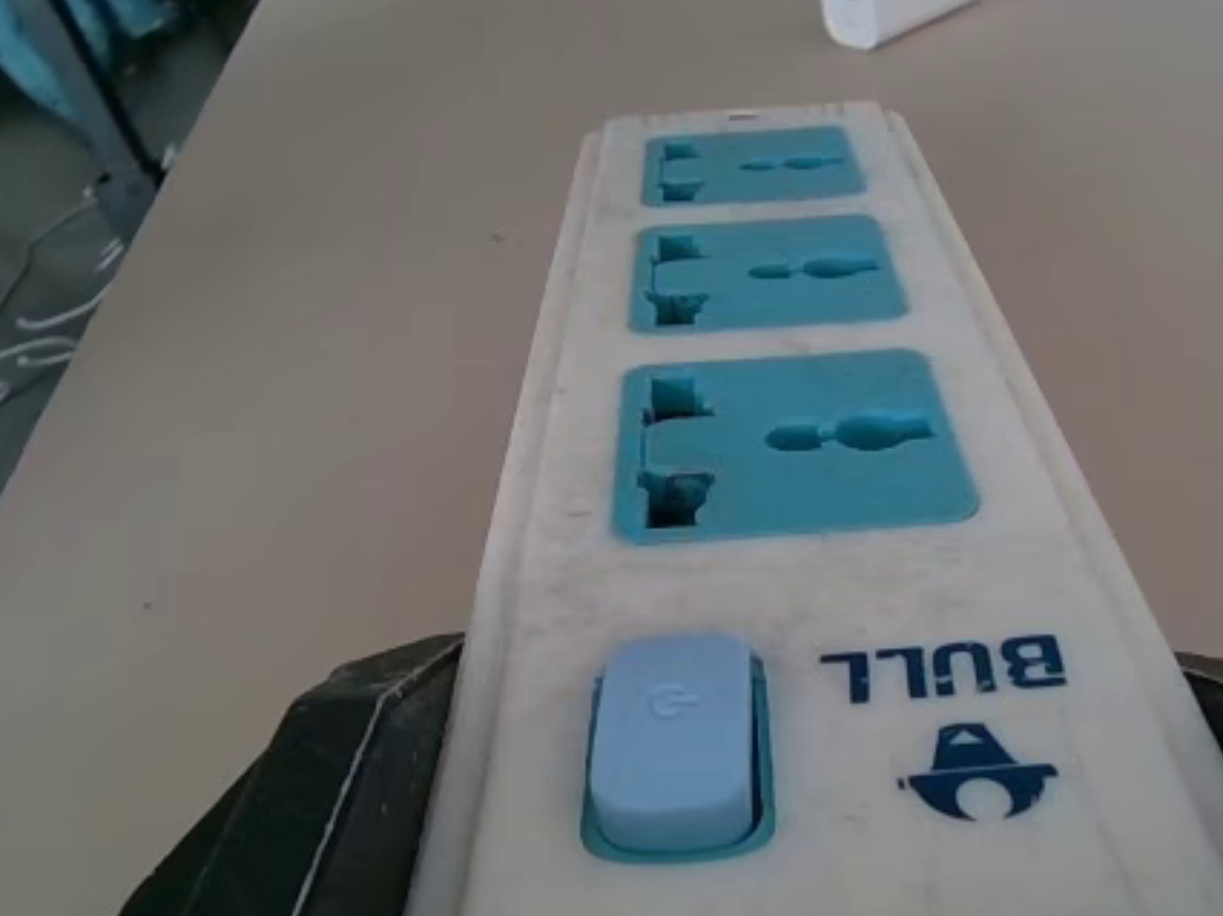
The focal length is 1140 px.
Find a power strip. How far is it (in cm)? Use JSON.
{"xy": [848, 848], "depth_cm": 7.1}
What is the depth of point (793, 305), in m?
0.134
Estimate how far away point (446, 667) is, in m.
0.091
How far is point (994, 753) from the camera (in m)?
0.076
